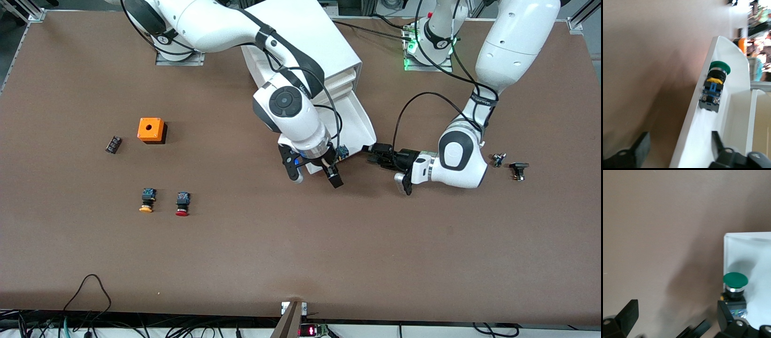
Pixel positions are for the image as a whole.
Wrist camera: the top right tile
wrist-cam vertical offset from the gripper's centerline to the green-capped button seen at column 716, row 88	up: 5.6 centimeters
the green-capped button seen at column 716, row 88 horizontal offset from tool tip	right: 4.8 centimeters
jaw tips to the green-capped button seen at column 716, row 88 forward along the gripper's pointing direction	3.3 centimeters
